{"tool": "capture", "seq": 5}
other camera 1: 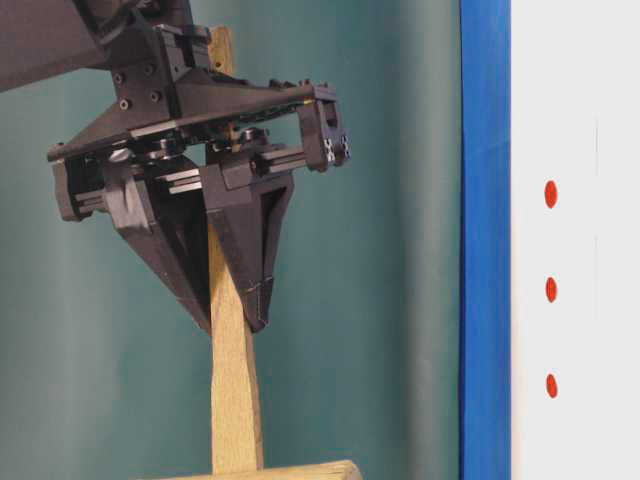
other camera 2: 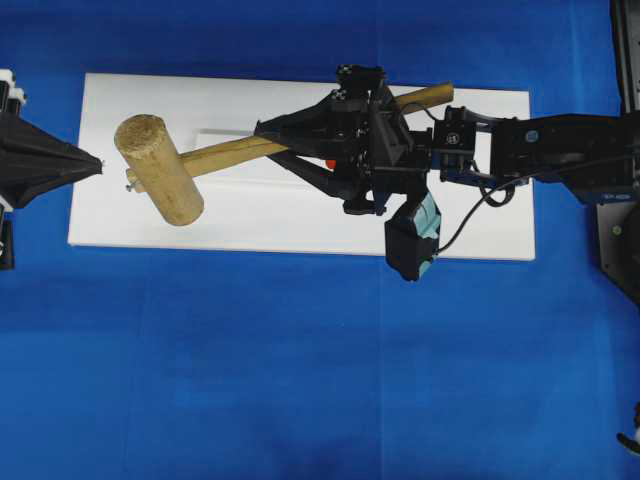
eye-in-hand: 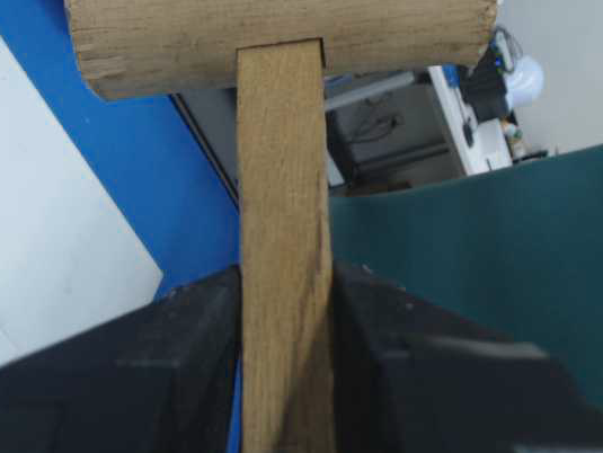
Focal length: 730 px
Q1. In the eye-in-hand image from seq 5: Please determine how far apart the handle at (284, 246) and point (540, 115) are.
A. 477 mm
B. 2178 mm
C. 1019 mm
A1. B

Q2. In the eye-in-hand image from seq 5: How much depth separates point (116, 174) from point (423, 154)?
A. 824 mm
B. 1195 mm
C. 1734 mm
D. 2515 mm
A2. C

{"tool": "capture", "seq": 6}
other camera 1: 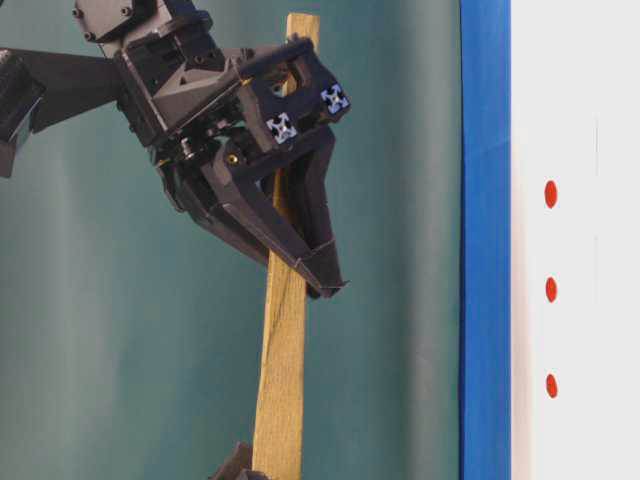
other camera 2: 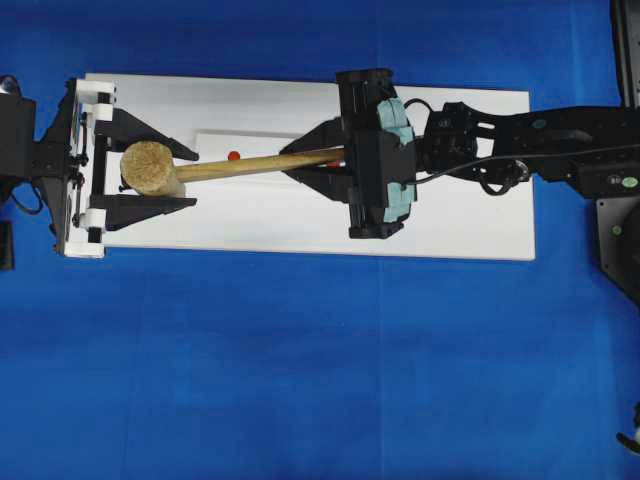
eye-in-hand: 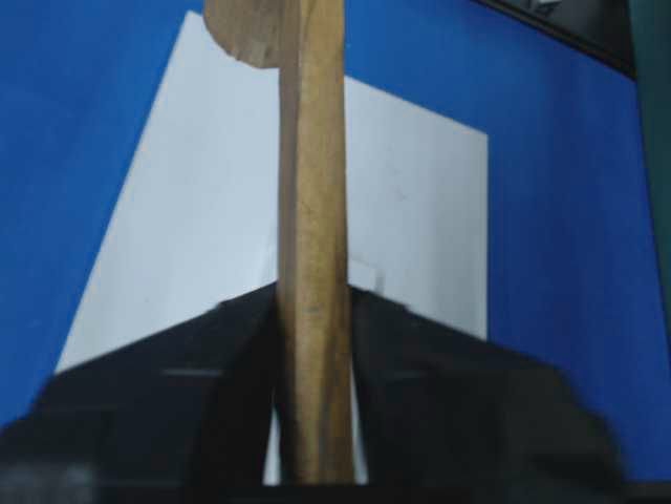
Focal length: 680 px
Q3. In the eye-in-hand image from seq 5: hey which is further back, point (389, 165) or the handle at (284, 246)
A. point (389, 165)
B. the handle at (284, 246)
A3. A

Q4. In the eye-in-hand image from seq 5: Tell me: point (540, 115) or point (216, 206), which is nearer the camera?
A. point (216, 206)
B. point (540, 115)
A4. A

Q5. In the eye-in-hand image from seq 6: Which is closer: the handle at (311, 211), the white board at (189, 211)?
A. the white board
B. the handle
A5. B

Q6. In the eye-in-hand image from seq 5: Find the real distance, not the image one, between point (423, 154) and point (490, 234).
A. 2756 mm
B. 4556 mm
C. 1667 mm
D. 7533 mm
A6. C

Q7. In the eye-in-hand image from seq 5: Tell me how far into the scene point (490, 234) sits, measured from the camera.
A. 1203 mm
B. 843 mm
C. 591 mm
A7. C

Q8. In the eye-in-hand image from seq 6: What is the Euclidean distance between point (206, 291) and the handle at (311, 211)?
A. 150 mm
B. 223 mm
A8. B

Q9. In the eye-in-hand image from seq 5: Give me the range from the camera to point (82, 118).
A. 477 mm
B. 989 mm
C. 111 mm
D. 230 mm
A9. A

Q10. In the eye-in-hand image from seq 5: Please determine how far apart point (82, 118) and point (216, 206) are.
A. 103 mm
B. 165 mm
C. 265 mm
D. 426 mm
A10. B

